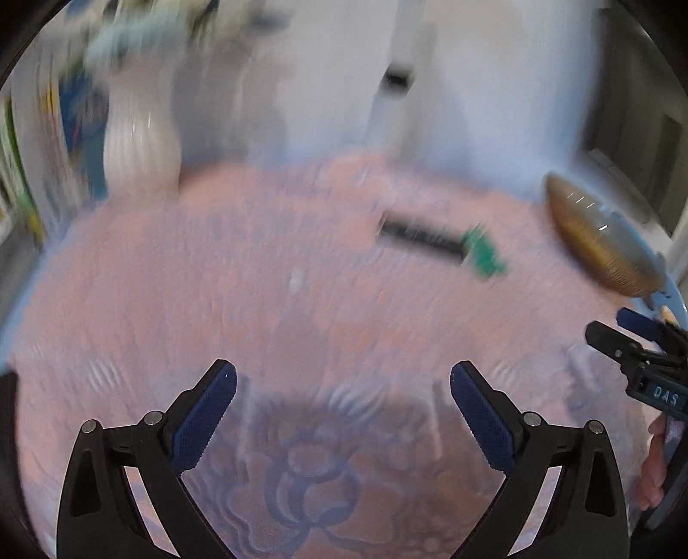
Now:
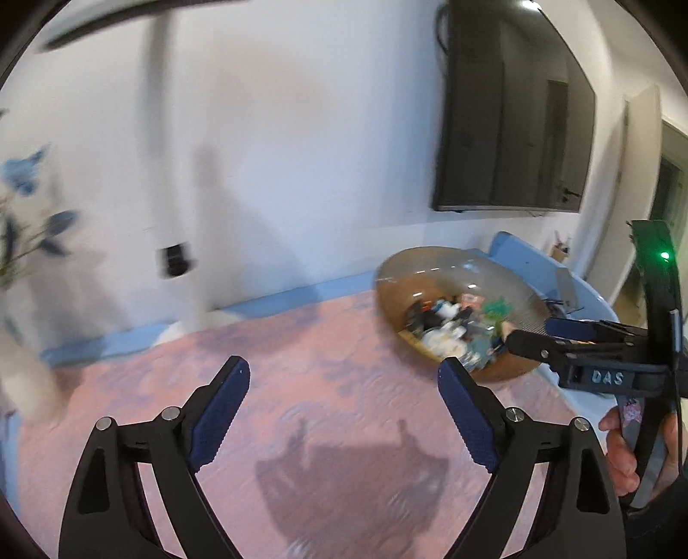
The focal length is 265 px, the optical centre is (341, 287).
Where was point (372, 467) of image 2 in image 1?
[559, 317]
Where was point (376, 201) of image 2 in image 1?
[542, 131]
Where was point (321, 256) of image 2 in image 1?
[493, 155]
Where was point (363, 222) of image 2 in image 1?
[530, 143]
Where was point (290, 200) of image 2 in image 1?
[486, 95]
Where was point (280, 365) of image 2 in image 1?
[473, 210]
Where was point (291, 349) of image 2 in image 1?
[480, 204]
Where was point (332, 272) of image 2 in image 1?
[495, 175]
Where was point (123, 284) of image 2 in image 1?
[306, 102]
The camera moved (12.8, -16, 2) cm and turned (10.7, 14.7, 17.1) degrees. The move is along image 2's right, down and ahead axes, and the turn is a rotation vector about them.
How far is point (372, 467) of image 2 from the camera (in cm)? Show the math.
Same point in image 1: (559, 317)
Lens distortion: too large to triangulate
Depth by eye ≈ 20.9 cm
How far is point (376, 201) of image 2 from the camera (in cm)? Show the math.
Same point in image 1: (542, 131)
Lens distortion: too large to triangulate
Depth by eye ≈ 43.3 cm
